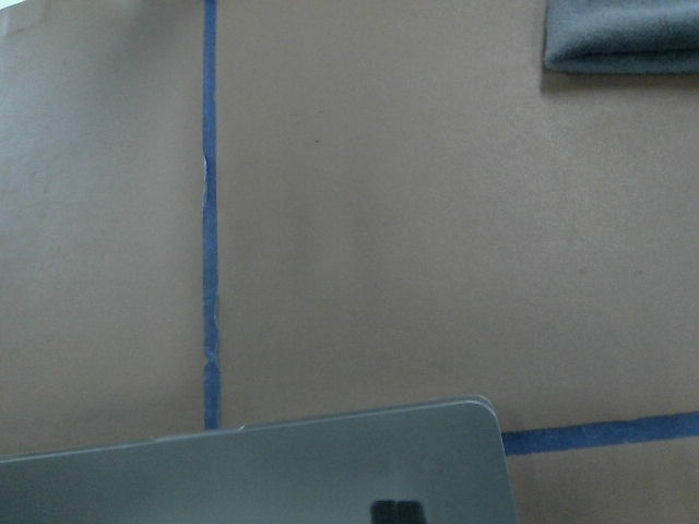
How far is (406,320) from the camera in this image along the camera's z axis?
26.8 cm

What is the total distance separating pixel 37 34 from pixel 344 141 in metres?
0.311

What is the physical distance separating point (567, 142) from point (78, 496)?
0.333 meters

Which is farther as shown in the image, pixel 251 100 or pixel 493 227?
pixel 251 100

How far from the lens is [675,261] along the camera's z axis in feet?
0.799

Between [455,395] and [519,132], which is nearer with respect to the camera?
[455,395]

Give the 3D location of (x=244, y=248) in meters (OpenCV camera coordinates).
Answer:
(-0.065, -0.007, 0.308)

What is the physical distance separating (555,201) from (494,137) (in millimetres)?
52

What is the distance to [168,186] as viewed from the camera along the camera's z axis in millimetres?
339

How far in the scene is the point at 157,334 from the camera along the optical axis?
30.5cm

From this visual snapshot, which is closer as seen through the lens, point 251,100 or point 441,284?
point 441,284

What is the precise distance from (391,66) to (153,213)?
183 millimetres

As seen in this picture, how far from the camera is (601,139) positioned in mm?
272

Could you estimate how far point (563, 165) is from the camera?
27.3 cm

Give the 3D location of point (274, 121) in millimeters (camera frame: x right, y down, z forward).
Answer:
(-50, -92, 333)

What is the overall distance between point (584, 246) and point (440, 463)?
5.11 inches

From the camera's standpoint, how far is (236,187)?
32.4cm

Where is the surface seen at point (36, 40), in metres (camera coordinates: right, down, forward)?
(-0.267, -0.187, 0.427)

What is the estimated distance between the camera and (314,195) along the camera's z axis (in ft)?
1.009

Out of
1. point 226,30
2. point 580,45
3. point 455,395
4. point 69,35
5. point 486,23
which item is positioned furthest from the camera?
point 69,35

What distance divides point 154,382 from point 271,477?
9.3 cm

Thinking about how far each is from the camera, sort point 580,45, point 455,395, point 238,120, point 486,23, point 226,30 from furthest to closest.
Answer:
point 226,30 → point 238,120 → point 486,23 → point 580,45 → point 455,395

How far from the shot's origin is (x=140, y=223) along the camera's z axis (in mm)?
335
